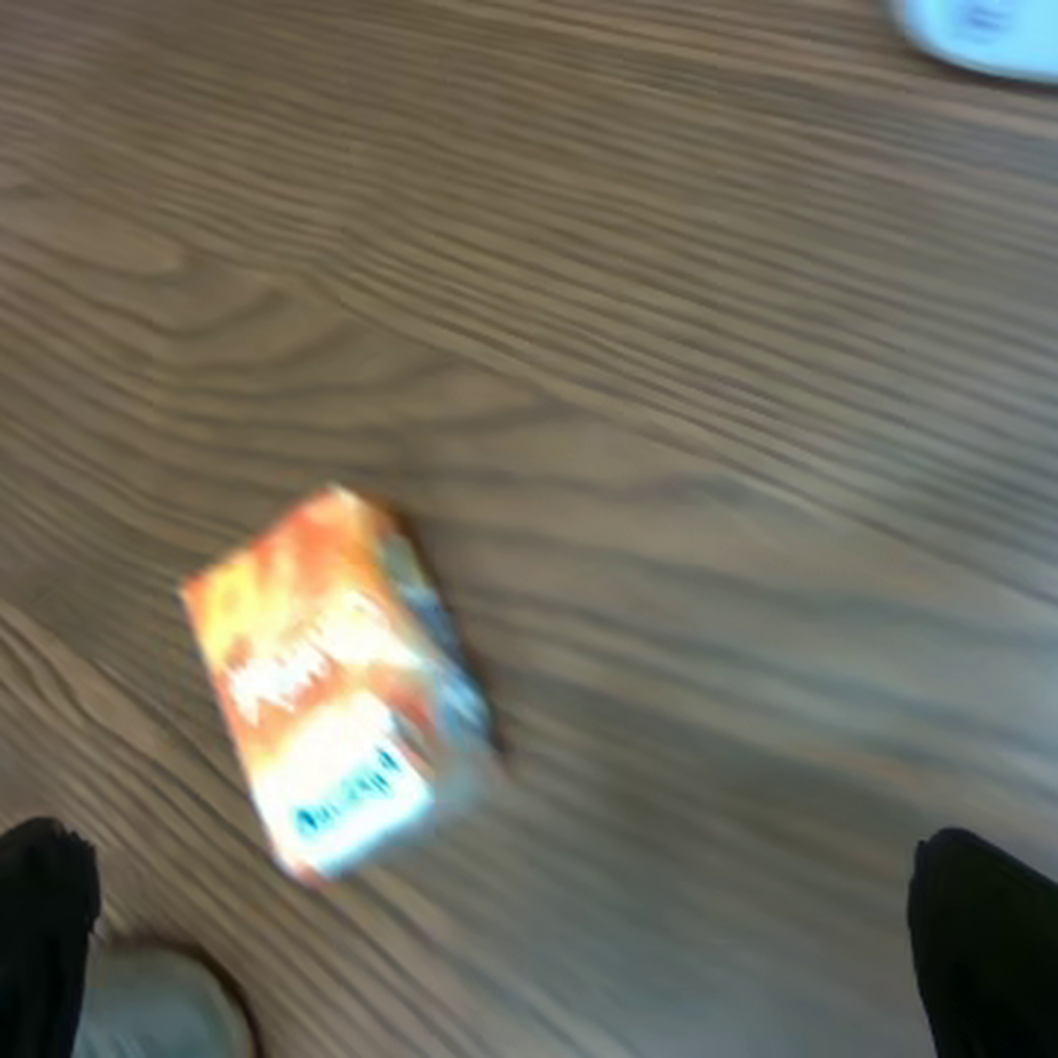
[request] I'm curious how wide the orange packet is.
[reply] I'd put it at 5.5 cm.
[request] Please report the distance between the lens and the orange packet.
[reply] That's 20.3 cm.
